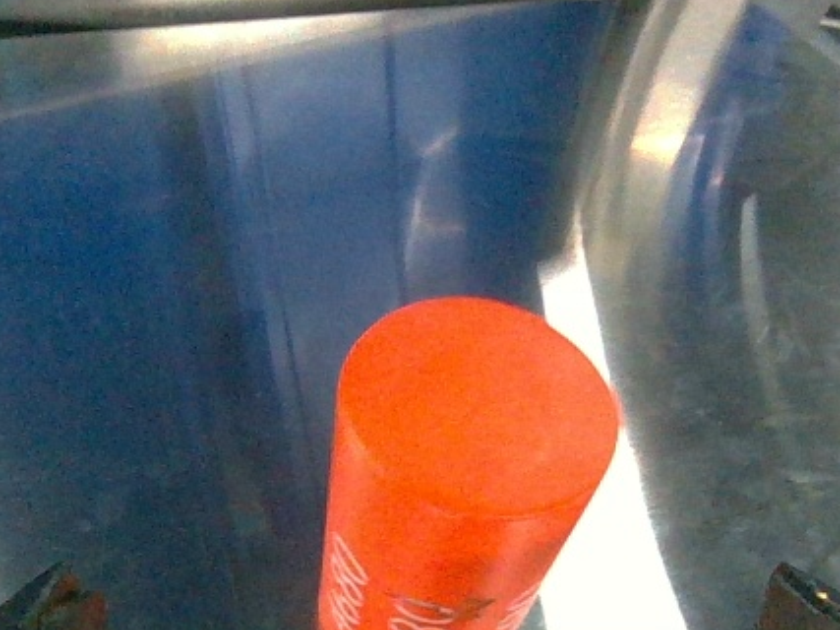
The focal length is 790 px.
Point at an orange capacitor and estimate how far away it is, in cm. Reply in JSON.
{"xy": [463, 497], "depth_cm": 12.1}
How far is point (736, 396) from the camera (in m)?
0.26
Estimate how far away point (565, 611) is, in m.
0.20
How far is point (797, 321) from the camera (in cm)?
29.0
